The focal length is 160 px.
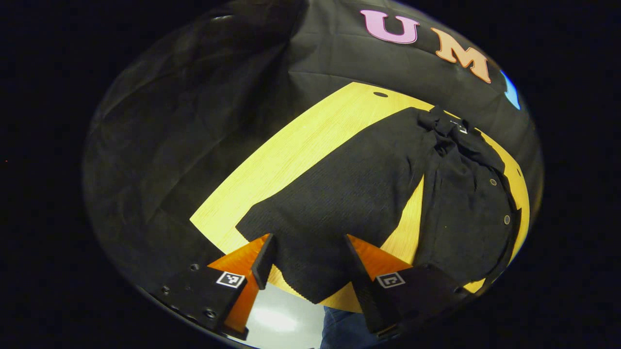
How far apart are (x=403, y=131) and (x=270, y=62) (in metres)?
0.705

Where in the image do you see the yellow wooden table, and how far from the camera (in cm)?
[301, 145], 22.1 cm

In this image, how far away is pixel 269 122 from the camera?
72.5 centimetres

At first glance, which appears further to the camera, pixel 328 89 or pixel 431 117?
pixel 328 89

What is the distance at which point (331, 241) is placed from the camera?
0.419ft

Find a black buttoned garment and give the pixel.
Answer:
[465,213]

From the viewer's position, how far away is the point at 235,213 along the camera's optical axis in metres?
0.148

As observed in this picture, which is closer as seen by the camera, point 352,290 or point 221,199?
point 352,290

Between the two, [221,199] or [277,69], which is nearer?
[221,199]

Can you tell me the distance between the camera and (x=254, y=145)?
2.248 feet

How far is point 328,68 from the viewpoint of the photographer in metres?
0.633

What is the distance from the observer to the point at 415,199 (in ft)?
0.495

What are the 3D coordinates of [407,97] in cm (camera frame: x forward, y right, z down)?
(42.4, 37.0, -33.9)

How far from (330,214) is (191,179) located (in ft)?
1.667

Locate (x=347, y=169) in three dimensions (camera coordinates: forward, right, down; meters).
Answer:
(0.182, 0.044, -0.009)

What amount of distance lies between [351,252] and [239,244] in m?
0.104

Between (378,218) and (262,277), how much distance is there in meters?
0.123

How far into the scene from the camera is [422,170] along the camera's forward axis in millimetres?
175

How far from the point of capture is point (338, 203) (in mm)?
154
